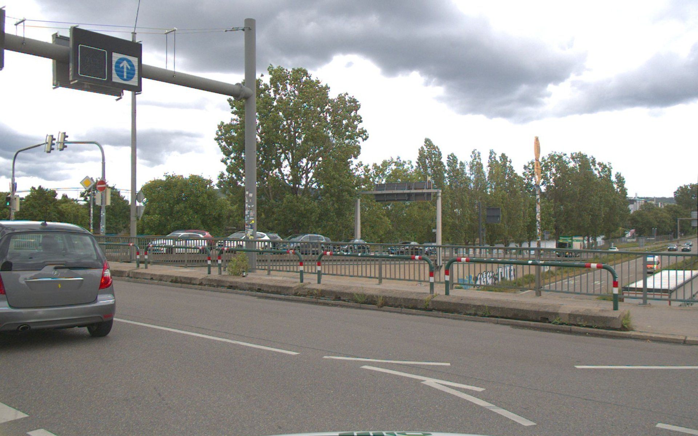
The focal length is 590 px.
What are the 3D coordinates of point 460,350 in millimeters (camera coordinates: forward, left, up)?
(7658, -1377, -1691)

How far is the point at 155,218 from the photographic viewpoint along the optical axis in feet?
169

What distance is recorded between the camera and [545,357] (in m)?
7.21

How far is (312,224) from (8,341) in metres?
54.9

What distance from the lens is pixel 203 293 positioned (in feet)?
47.9

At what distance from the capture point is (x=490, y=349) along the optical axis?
7.76 metres

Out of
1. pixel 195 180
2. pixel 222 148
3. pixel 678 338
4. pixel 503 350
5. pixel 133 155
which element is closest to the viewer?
pixel 503 350

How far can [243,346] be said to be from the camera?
7.83 metres

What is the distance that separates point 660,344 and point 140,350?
7031 millimetres

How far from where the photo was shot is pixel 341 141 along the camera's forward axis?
6257 centimetres

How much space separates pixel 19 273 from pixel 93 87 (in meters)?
8.87

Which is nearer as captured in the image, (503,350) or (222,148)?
(503,350)

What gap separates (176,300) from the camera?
13195 mm

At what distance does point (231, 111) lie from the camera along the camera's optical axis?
221 feet

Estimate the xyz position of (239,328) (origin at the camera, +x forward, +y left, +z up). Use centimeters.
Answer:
(927, 181, -171)

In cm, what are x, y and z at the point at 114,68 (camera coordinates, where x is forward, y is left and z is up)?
(1487, 609, 352)

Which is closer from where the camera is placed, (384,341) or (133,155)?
(384,341)

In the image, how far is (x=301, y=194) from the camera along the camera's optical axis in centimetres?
7023

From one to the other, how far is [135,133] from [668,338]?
29.6 metres

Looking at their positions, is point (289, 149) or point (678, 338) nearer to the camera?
point (678, 338)

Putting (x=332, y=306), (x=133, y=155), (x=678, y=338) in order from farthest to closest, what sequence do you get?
(x=133, y=155)
(x=332, y=306)
(x=678, y=338)

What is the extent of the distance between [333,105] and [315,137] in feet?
19.5

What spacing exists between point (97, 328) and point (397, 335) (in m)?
4.07
